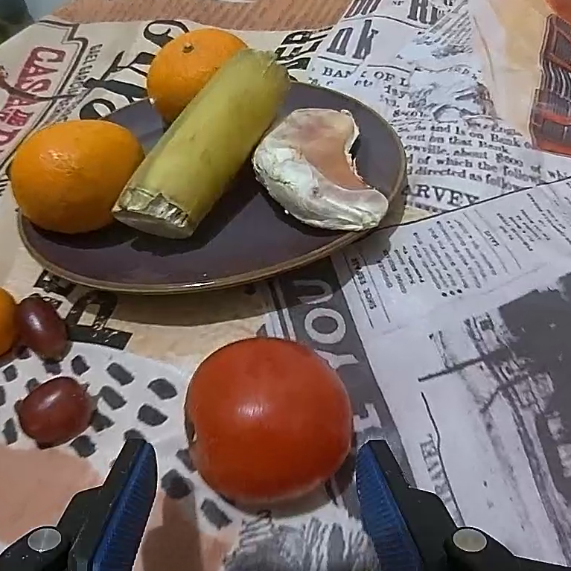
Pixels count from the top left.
Q: To focus on the red tomato at <268, 419> instead of the pale peeled fruit segment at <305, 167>, should a photographer set the lens nearer or farther?
A: Nearer
Q: Does the pale peeled fruit segment fall short of being as far from the camera as the red tomato at <268, 419>?
A: No
